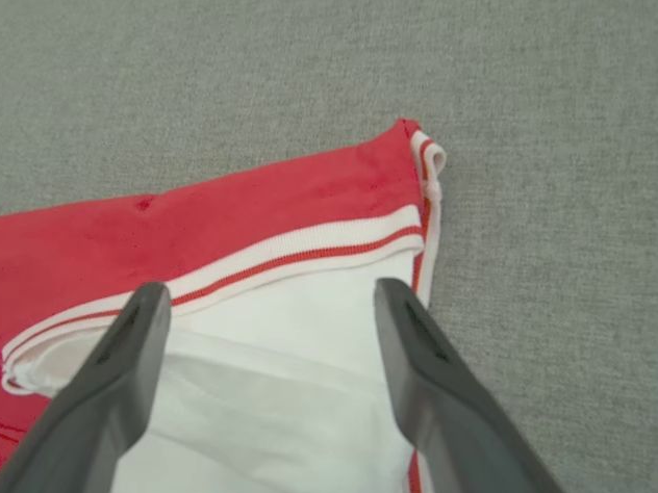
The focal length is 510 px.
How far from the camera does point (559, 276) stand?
0.18 metres

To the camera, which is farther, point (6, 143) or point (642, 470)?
point (6, 143)

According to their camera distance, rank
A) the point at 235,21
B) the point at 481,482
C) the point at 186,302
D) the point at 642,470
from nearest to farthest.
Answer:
the point at 481,482 → the point at 642,470 → the point at 186,302 → the point at 235,21

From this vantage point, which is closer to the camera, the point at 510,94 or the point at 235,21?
the point at 510,94

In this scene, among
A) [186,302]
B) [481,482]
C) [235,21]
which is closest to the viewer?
[481,482]

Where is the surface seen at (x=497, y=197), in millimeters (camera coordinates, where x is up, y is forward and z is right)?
(17, 190, 58)

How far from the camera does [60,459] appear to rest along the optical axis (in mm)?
63

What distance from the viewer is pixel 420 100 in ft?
0.70

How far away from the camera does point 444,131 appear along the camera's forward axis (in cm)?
20.5

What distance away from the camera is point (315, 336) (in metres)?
0.17

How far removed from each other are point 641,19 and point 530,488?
200mm

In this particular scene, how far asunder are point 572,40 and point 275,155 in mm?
121

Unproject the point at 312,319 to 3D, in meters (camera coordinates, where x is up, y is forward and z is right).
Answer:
(-0.025, 0.172, -0.005)

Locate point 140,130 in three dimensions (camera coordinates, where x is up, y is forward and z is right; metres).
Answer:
(0.059, 0.249, -0.095)

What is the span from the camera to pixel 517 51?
0.21 m

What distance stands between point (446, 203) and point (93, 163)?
0.17m

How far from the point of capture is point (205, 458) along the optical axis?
0.17 metres

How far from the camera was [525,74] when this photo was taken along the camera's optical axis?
0.21 metres

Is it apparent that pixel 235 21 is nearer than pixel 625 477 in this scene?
No

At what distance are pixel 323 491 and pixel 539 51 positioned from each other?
0.18 meters

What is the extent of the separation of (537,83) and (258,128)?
11.1 centimetres

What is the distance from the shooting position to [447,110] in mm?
209

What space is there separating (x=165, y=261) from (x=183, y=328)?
30mm
